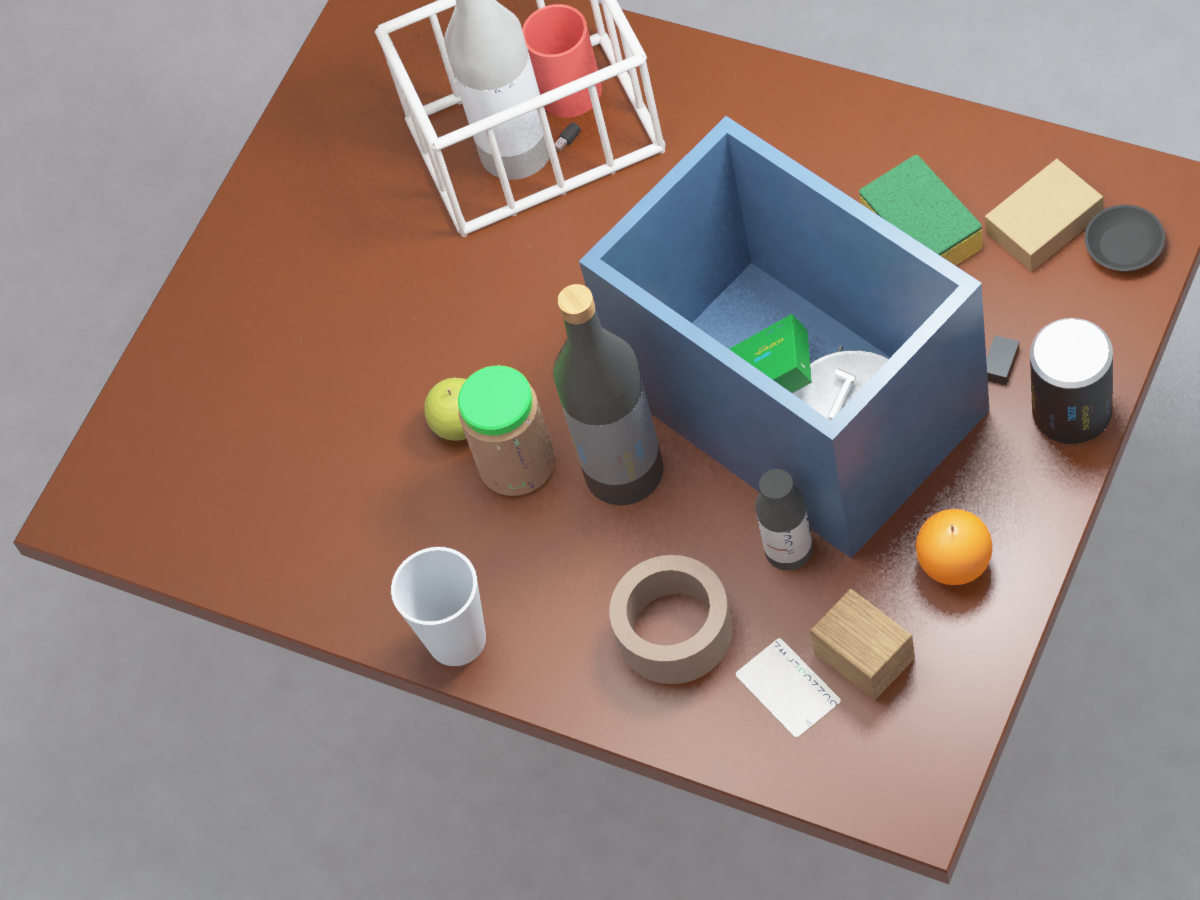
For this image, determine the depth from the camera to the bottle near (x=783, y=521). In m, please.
2.62
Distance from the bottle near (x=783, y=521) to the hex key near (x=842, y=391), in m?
0.19
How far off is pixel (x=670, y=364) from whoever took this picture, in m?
2.66
